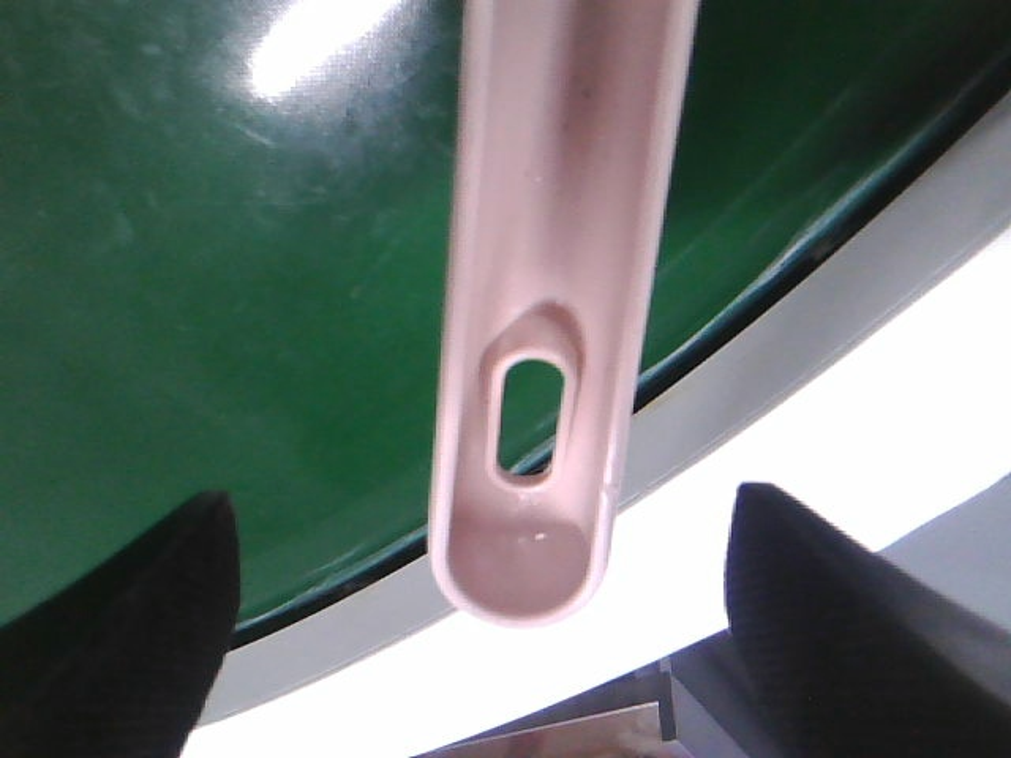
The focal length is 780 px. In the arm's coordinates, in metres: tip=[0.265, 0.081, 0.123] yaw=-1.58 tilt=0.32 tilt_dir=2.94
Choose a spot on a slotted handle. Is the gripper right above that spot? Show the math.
Slotted handle: at (574, 82)
Where the gripper would land: (492, 441)
Gap right in the image ~ 0.011 m
Gap up in the image ~ 0.049 m
Image right, in the arm's axes = (cos(yaw), sin(yaw)) = (cos(-1.58), sin(-1.58)) = (-0.009, -1.000)
Image up, in the arm's axes = (-sin(yaw), cos(yaw)) = (1.000, -0.009)
Move = gap right * image right + gap up * image up = 0.011 * (-0.009, -1.000) + 0.049 * (1.000, -0.009) = (0.049, -0.011) m
Goal = tip + move = (0.265, 0.081) + (0.049, -0.011) = (0.314, 0.070) m
Distance to move = sqrt(0.049**2 + (-0.011)**2) = 0.050 m
Lined up (within 0.02 m)? 0.050 >= 0.02, so no
